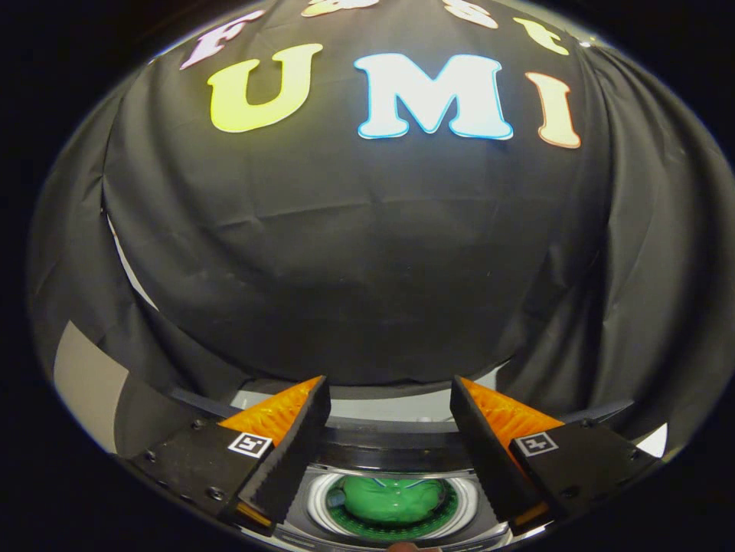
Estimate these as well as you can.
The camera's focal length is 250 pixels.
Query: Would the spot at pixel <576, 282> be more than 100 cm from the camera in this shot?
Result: No.
